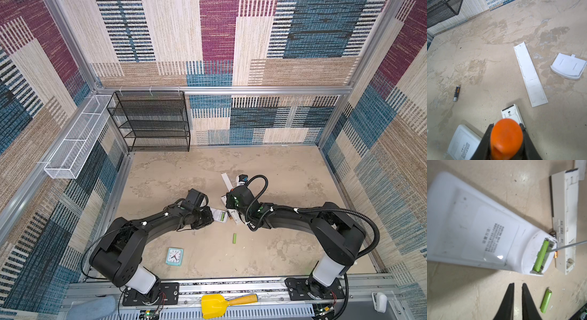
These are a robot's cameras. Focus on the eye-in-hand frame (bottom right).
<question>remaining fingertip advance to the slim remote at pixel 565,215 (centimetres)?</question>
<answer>5.5</answer>
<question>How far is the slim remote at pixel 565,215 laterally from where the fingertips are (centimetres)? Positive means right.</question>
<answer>+6.4</answer>
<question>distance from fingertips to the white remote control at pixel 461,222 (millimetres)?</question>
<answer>78</answer>
